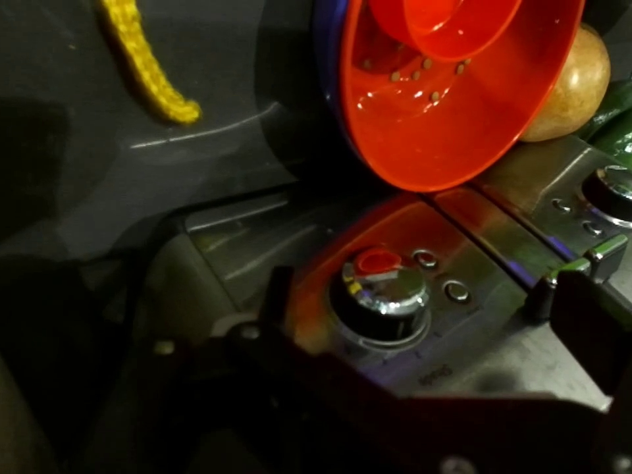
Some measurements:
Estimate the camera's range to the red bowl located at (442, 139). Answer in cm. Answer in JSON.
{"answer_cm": 24.4}
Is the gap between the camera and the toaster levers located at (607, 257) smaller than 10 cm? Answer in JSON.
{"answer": false}
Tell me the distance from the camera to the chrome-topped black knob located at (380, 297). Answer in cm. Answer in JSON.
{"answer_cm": 15.7}
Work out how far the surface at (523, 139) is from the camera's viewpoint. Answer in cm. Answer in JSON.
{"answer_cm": 27.5}
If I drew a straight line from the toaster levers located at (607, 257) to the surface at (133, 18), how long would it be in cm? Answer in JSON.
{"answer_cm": 19.5}
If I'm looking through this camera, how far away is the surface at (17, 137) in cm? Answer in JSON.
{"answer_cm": 17.0}
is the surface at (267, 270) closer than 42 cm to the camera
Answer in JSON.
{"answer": true}
